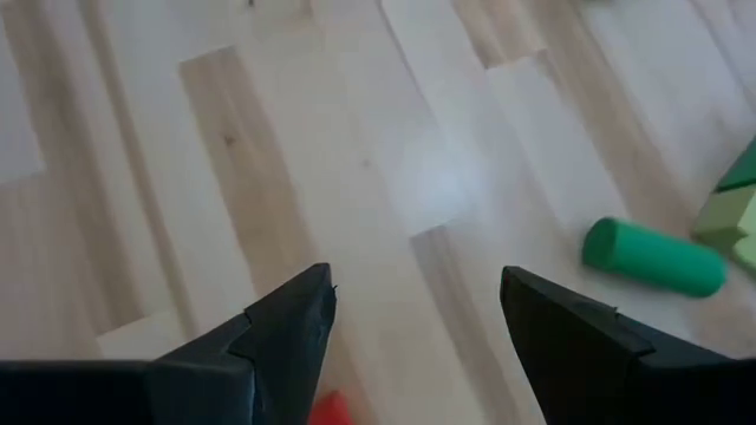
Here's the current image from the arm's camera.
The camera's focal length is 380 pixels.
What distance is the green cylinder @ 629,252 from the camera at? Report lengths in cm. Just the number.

19.8

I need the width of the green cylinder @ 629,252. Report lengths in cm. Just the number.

2.6

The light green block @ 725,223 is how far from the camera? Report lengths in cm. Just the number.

21.0

